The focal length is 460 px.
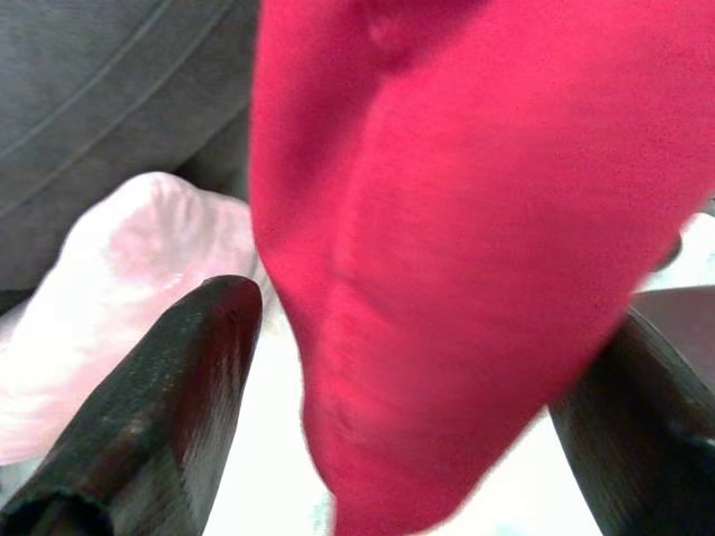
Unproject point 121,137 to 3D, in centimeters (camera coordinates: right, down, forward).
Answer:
(-20.2, -10.9, 37.9)

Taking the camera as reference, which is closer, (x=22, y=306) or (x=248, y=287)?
(x=248, y=287)

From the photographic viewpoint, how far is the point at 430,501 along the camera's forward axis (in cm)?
7.3

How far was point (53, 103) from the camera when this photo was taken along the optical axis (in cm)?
33.0

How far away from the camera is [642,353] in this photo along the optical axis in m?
0.07

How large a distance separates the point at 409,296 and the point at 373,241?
10 mm

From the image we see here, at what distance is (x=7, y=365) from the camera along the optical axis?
42.0 centimetres

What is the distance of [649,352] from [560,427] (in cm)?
2.1

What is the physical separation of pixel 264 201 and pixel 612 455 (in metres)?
0.07

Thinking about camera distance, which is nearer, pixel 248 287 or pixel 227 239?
pixel 248 287

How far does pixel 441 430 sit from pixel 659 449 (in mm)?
29

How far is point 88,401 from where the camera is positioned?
60mm

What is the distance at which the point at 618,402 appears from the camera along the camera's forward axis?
0.220ft

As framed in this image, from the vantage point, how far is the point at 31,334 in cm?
41.3

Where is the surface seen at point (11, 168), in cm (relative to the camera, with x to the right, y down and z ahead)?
(-26.4, -7.5, 34.0)

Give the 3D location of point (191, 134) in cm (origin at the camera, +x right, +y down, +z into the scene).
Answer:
(-16.4, -12.9, 43.8)

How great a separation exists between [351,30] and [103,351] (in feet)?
1.47

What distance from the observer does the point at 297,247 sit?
8.6 centimetres

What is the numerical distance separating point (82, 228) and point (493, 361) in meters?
0.41

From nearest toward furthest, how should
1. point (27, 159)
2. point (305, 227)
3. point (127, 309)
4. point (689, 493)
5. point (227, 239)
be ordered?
point (689, 493)
point (305, 227)
point (27, 159)
point (127, 309)
point (227, 239)

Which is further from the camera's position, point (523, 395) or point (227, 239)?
point (227, 239)

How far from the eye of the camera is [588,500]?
0.07 meters

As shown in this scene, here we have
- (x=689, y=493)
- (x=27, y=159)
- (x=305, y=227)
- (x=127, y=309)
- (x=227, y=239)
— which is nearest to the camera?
(x=689, y=493)
